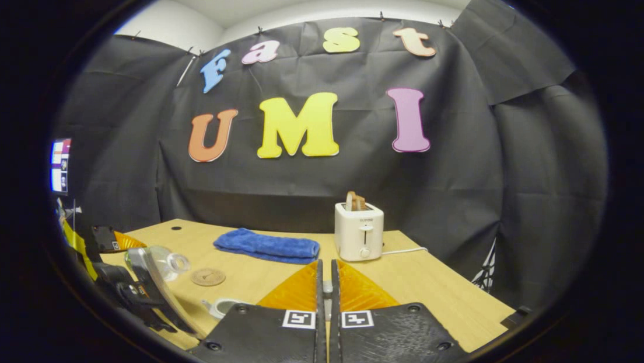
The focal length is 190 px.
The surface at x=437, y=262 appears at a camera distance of 0.391m.
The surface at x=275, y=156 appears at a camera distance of 0.742m.
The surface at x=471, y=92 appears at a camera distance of 0.516m.
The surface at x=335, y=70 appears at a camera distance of 0.715m.
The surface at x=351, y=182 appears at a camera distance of 0.687m.
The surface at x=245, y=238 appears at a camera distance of 0.587m.
